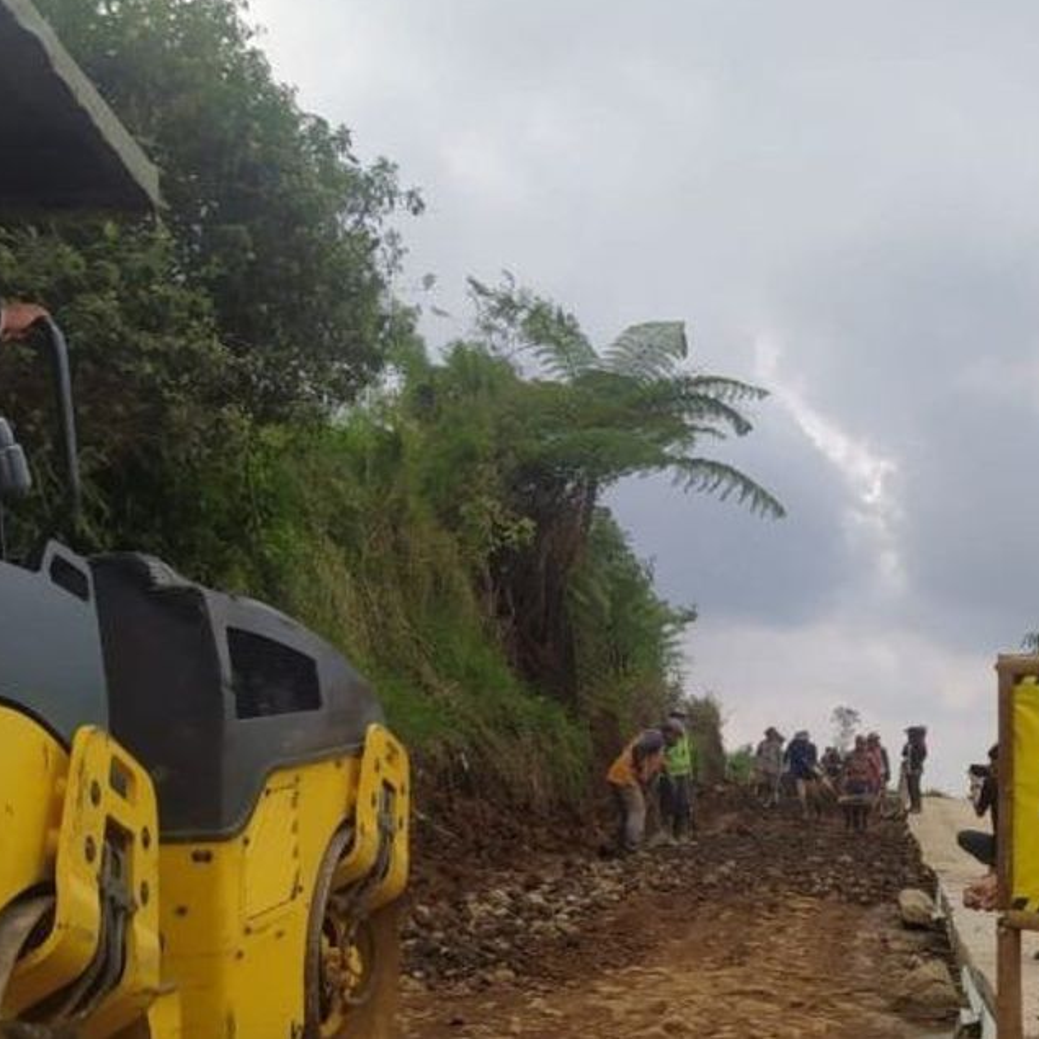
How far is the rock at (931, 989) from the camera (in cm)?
793.9
